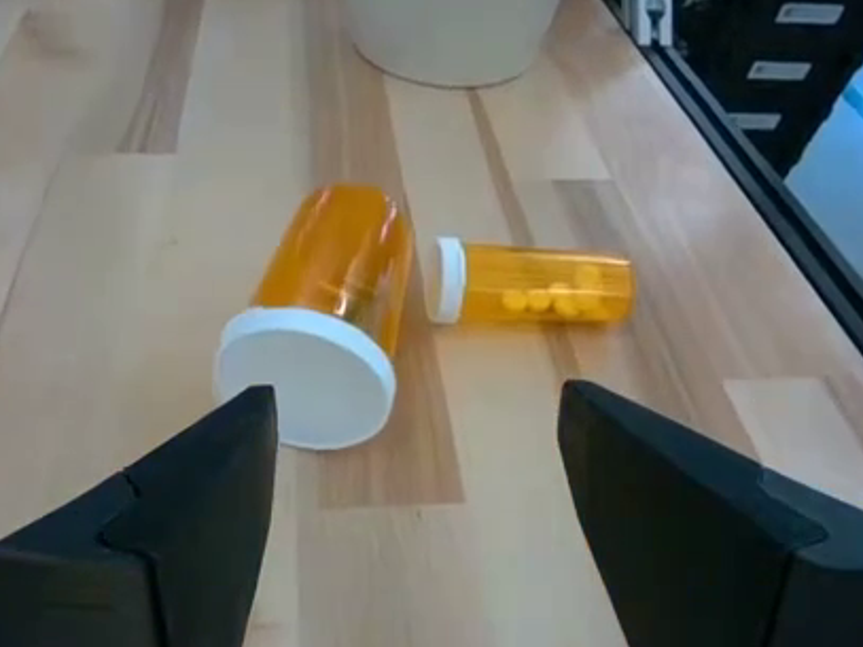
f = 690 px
Question: Which gripper side, right or left, should face away from the slimmer orange bottle at pixel (537,285) for a sideways push, as the camera sees it?
Answer: left

Question: If a robot misplaced the wide orange bottle at pixel (329,310) onto the slimmer orange bottle at pixel (537,285)'s location, which direction in the image fixes it, left or right?
Answer: left

